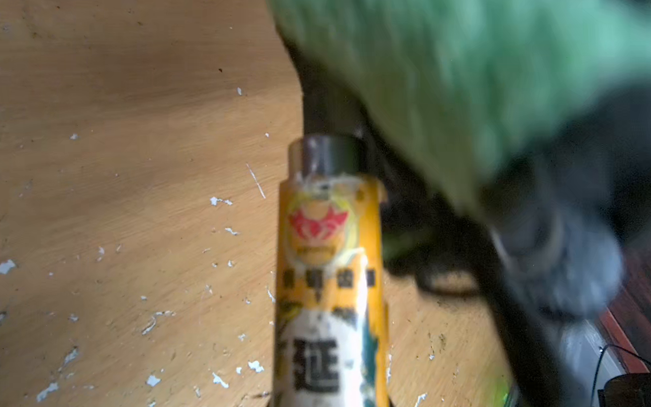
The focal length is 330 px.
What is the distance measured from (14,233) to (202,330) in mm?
111

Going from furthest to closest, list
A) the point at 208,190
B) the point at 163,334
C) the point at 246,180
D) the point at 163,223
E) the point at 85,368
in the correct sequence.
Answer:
the point at 246,180
the point at 208,190
the point at 163,223
the point at 163,334
the point at 85,368

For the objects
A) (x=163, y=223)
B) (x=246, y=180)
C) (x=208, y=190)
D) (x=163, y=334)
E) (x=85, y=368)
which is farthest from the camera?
(x=246, y=180)

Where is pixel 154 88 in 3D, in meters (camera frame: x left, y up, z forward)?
(0.132, 0.082, 0.259)

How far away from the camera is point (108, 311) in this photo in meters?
0.184

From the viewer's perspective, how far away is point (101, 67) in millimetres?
241

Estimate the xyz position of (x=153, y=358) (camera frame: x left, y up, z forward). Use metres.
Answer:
(0.098, -0.083, 0.188)

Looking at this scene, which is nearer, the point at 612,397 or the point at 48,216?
the point at 48,216

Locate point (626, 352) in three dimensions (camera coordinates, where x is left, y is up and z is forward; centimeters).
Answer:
(-48.4, -22.4, 53.3)

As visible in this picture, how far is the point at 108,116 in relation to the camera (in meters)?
0.229

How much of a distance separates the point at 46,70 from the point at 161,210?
111mm

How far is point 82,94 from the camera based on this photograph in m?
0.225

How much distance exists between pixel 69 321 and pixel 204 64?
215 mm

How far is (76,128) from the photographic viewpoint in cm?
21.5

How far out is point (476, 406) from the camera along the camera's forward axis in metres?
0.325

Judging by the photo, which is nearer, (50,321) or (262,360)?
(50,321)

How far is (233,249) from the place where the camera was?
243 millimetres

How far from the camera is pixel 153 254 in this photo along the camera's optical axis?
21.0 cm

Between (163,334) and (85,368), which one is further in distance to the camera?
(163,334)

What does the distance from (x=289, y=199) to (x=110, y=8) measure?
0.966 ft

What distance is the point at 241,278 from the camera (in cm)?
23.8

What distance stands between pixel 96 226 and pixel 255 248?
103 mm

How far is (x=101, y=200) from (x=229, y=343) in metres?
0.116
